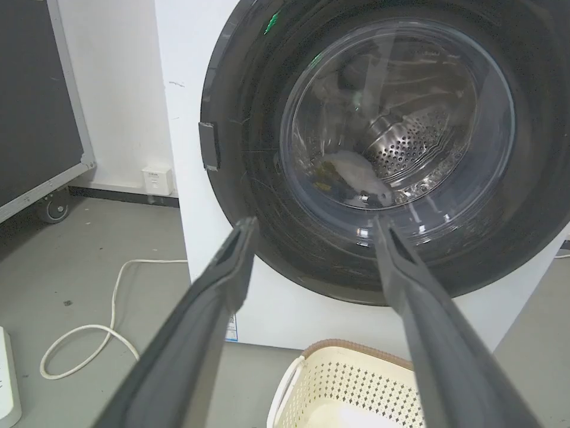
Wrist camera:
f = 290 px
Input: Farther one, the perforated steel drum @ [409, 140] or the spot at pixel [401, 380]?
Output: The spot at pixel [401, 380].
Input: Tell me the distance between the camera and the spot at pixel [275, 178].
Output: Roughly 421mm.
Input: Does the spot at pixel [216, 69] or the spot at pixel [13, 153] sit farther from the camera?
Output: The spot at pixel [13, 153].
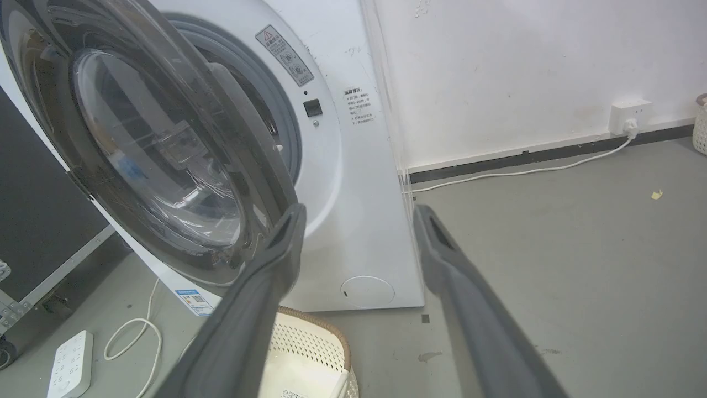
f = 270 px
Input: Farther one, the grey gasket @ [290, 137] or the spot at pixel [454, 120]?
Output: The spot at pixel [454, 120].
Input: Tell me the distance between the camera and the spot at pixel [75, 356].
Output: Roughly 728mm.
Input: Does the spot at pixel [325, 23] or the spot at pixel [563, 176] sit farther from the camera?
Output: The spot at pixel [563, 176].
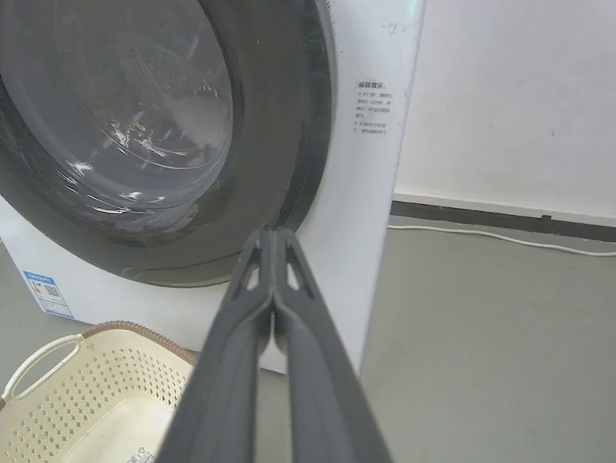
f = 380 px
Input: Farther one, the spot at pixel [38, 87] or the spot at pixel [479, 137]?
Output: The spot at pixel [479, 137].
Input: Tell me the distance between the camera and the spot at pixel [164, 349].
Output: Roughly 517mm.
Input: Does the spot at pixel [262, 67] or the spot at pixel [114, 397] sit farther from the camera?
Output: The spot at pixel [114, 397].
